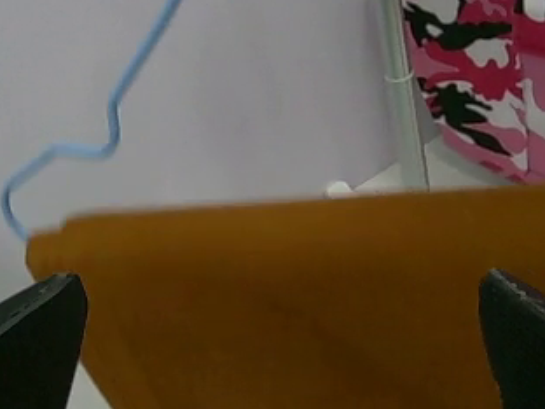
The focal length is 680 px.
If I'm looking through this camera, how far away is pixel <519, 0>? 59.3 centimetres
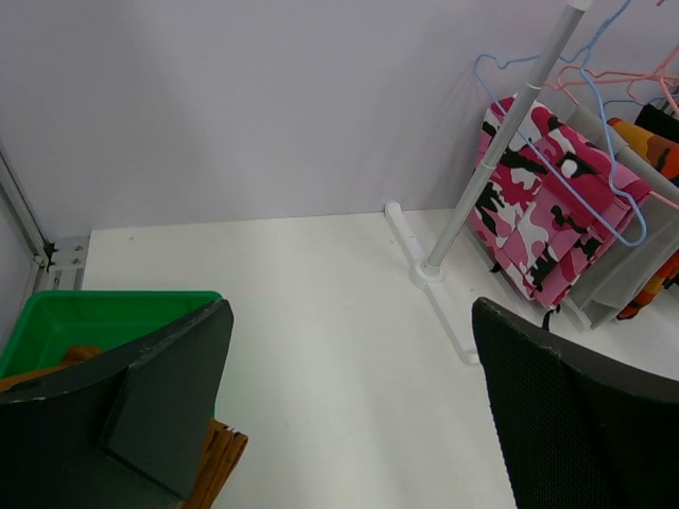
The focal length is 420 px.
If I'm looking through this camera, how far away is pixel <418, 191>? 85.6 centimetres
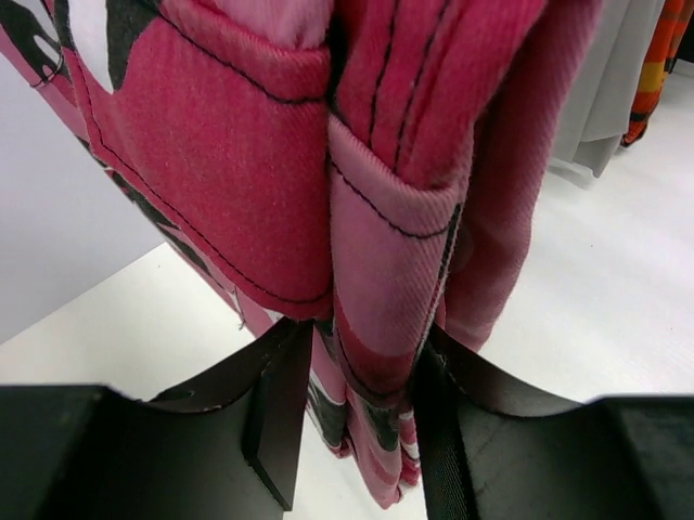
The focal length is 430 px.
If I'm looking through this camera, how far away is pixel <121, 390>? 48.6 centimetres
